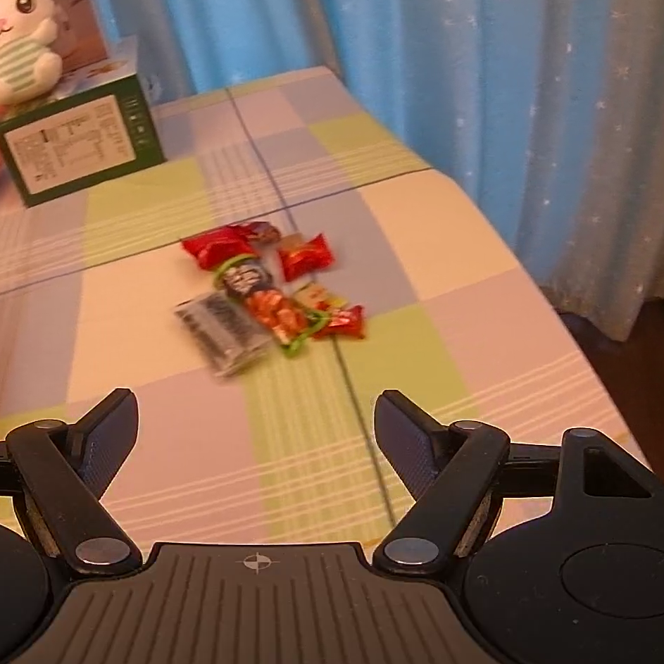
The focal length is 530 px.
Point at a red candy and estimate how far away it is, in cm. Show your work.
Pixel: (298, 258)
Edge pixels: (281, 263), (327, 246)
Span in the image = √((327 - 281)² + (263 - 246)²) = 49 px
Actual span ≈ 4.3 cm
Depth = focal length × actual span / span in the image = 530 × 4.3 / 49 = 46.5 cm
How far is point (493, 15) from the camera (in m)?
0.78
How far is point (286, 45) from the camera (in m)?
0.89
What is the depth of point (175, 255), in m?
0.52
